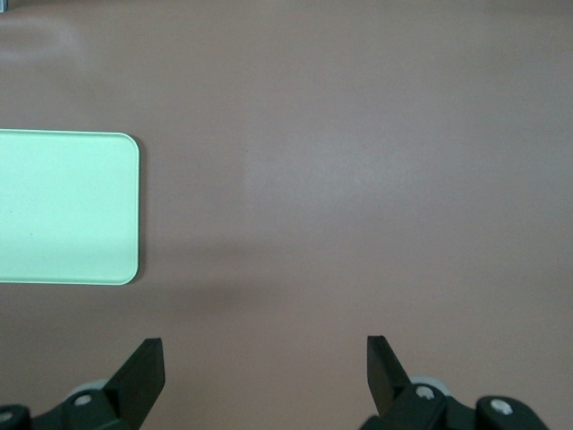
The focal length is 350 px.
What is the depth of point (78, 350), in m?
0.621
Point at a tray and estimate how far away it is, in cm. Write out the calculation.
Location: (70, 183)
Endpoints: (69, 132), (69, 283)
Span in the image = 283 − 132 = 151 px
True span ≈ 26.7 cm
Distance = focal length × true span / span in the image = 350 × 26.7 / 151 = 61.9 cm
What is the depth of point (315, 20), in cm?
59.8
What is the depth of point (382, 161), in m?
0.612
